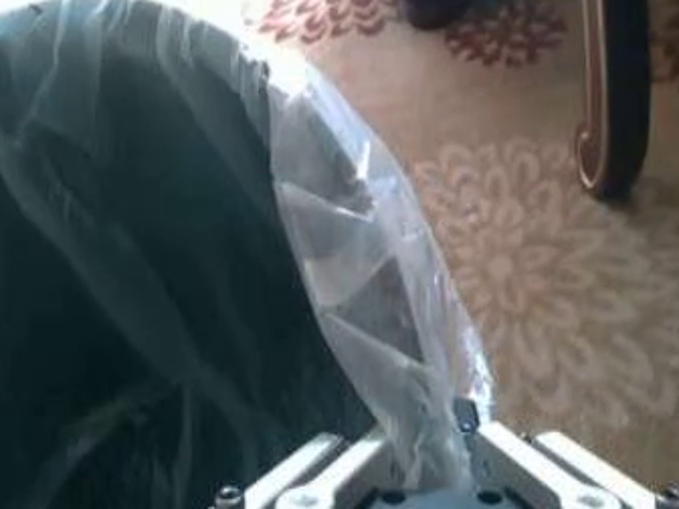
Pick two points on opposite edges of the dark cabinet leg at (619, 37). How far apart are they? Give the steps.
Actual size ≈ 6.3 cm
Opposite edges: (586, 37), (647, 38)
Size in the image = sqrt((647 - 586)^2 + (38 - 37)^2) = 61 px
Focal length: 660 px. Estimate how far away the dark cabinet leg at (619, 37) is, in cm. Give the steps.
Depth = focal length * actual size / size in the image = 660 * 6.3 / 61 = 68.2 cm
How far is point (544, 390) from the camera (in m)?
0.63
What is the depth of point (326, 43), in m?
1.24
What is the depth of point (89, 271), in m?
0.22
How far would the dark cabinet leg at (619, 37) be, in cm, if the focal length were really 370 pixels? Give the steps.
Depth = focal length * actual size / size in the image = 370 * 6.3 / 61 = 38.2 cm
